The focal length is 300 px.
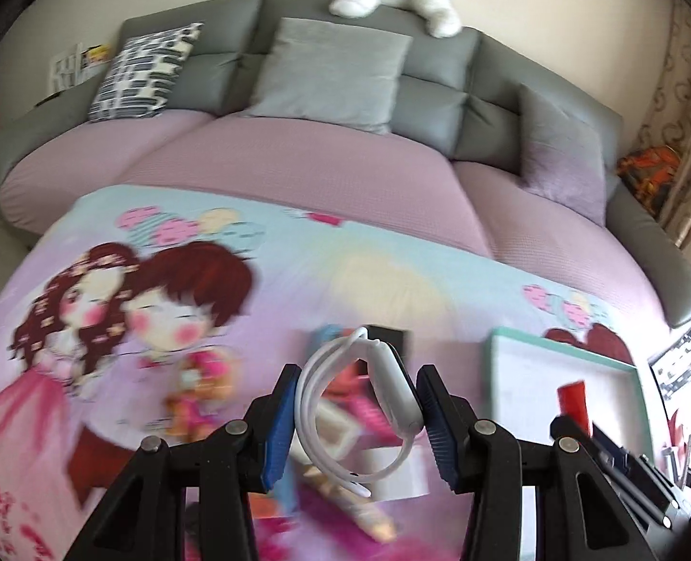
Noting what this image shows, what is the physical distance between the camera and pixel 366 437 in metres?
0.209

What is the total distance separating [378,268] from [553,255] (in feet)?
1.324

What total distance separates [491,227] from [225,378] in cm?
55.6

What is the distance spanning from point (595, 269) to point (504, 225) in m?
0.255

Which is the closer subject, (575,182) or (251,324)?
(251,324)

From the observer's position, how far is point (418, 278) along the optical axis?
0.340 metres

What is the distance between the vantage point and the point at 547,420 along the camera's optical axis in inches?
8.93

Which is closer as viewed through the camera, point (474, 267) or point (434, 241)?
point (474, 267)

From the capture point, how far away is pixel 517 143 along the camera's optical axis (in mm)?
753

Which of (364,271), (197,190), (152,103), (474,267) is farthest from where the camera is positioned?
(152,103)

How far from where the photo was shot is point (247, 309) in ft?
0.874

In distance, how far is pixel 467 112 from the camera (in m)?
0.802

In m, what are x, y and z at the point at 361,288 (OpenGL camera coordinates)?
(0.017, -0.008, -0.313)

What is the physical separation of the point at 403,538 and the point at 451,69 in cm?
112.6

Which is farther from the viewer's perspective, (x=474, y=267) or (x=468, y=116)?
(x=468, y=116)

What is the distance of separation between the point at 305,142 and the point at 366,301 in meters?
0.440

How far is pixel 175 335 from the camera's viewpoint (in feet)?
0.762

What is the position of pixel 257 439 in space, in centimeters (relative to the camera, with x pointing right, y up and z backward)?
(-2.4, -4.3, -7.0)

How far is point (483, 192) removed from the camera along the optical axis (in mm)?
667

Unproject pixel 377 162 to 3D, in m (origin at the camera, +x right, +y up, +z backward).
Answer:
(0.064, 0.246, -0.576)

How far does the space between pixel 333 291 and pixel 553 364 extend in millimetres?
273

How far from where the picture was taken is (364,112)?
689 mm

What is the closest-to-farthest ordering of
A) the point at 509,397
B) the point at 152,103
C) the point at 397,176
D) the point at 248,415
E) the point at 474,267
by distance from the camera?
the point at 248,415, the point at 509,397, the point at 474,267, the point at 397,176, the point at 152,103
